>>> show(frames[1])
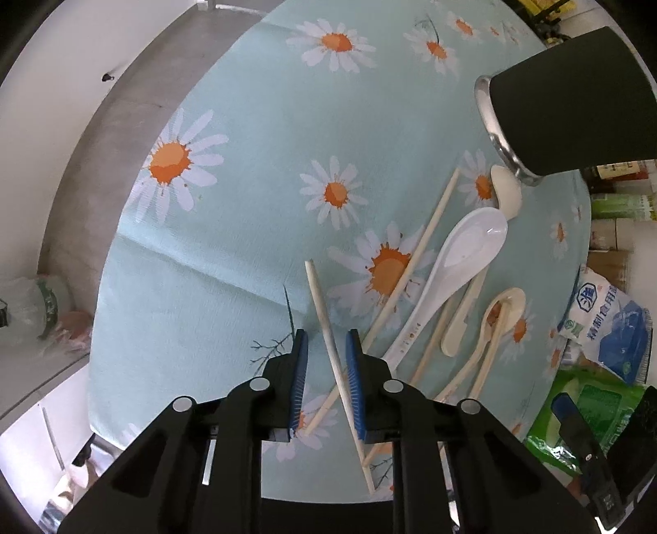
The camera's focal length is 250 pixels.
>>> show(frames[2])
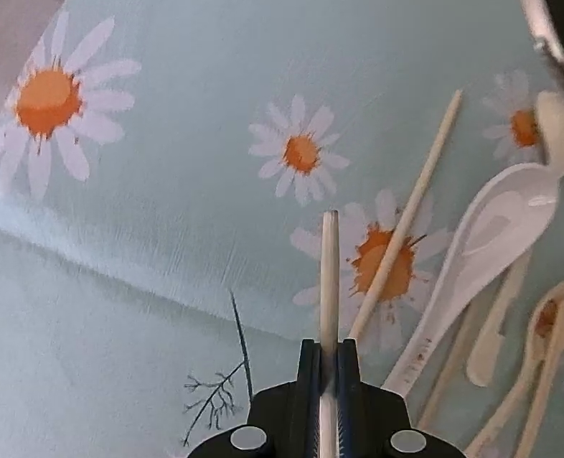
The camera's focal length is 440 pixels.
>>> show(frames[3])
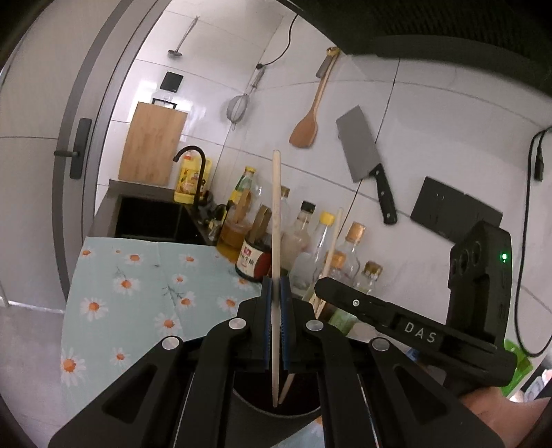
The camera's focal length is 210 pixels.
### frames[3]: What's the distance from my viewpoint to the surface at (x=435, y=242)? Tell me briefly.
Somewhere near 30.5 centimeters.

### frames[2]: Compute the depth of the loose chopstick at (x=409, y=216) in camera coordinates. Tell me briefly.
Around 16.6 centimeters.

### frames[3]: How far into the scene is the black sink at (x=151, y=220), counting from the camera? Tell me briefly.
Maybe 87.0 centimeters.

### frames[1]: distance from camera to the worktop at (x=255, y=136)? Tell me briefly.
Roughly 11.4 centimeters.

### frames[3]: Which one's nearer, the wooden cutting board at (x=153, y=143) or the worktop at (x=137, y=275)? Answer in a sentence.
The nearer one is the worktop.

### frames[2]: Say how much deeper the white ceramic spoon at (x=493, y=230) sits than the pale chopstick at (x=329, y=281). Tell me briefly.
Just about 3.4 centimeters.

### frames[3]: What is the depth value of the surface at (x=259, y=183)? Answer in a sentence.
It's roughly 73.2 centimeters from the lens.

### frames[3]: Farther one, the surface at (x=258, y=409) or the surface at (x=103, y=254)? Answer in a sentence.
The surface at (x=103, y=254) is further away.

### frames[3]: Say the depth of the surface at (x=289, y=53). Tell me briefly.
68.0 centimeters.

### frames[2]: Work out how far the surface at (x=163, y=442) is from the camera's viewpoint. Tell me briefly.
Looks like 13.9 centimeters.

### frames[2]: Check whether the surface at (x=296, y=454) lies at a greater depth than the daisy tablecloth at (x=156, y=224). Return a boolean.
False

